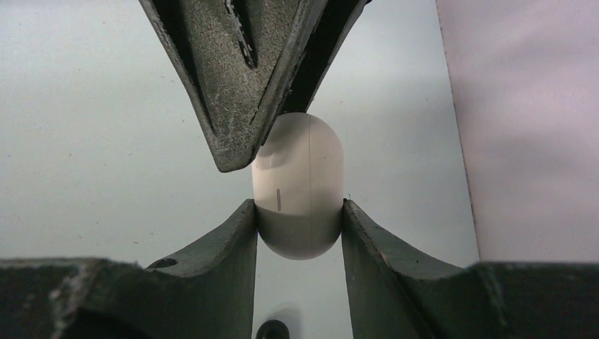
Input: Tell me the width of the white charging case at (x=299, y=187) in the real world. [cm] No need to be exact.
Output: 4 cm
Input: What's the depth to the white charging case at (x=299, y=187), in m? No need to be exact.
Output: 0.12 m
